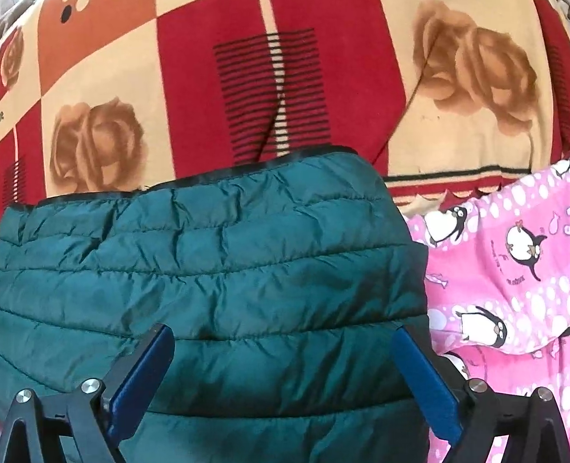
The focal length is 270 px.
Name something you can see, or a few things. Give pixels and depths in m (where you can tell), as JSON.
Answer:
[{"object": "pink penguin-print blanket", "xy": [535, 282]}, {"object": "green quilted jacket", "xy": [206, 291], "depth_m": 0.153}]

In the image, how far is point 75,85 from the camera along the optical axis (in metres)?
0.27

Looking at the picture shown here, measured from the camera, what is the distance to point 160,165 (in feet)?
0.95

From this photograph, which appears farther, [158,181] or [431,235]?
[158,181]

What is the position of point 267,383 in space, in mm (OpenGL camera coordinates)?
(-8, -72, -117)

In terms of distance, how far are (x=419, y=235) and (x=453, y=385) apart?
0.678 ft

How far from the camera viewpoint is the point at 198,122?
0.27m

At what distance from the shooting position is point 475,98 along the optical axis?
0.24 meters

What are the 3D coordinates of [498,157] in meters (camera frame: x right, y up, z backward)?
(0.244, 0.090, -0.237)

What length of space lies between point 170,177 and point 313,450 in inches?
11.53

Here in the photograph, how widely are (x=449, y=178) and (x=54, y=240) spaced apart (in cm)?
39.1

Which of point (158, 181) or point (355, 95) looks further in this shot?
point (158, 181)

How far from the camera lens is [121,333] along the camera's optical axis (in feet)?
0.43

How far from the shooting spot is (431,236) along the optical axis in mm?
246

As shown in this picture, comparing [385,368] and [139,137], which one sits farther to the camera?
[139,137]

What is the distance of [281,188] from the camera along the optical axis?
202 mm

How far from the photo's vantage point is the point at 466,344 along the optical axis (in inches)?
6.85

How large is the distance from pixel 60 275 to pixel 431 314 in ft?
0.98
